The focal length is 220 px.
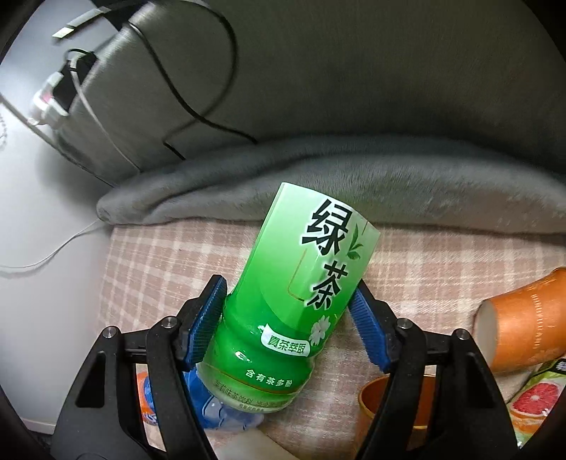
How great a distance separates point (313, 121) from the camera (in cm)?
14.0

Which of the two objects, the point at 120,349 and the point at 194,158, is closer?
the point at 120,349

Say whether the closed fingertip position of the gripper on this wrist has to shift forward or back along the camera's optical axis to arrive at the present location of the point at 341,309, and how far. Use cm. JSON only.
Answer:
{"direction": "back", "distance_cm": 3.4}

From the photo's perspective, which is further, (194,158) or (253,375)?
(194,158)

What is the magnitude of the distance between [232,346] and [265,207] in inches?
4.41

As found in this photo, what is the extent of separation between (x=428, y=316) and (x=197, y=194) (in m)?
0.232

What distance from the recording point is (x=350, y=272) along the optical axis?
0.093m

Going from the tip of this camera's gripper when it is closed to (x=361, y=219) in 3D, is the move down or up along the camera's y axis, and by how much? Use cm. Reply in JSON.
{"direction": "up", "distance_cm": 3.8}

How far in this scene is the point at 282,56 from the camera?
0.311 feet

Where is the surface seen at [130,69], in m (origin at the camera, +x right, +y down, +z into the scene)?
(-0.113, -0.113, 0.098)

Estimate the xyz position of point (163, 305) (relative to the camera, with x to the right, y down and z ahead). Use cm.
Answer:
(-14.0, 9.4, 21.1)

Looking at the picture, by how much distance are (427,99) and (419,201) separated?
0.068 meters

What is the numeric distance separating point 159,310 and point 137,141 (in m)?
0.194

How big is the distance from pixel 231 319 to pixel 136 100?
182 mm

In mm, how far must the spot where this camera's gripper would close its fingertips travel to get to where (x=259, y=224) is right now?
86

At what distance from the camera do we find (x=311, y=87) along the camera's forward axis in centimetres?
11.3

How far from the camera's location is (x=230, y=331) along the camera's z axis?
0.294ft

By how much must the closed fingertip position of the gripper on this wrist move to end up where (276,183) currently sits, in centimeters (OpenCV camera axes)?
(-0.7, -6.6, 3.0)

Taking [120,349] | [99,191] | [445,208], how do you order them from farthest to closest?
[99,191], [445,208], [120,349]

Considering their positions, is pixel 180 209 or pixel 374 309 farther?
pixel 180 209

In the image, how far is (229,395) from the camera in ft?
0.255

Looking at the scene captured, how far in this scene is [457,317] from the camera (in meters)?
0.113

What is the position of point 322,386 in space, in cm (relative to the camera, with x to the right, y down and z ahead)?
(2.9, 12.5, 13.1)

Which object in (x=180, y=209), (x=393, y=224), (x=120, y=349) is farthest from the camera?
(x=180, y=209)

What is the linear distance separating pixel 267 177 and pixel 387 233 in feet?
0.339

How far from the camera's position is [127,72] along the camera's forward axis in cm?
10.1

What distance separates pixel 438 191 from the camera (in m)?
0.116
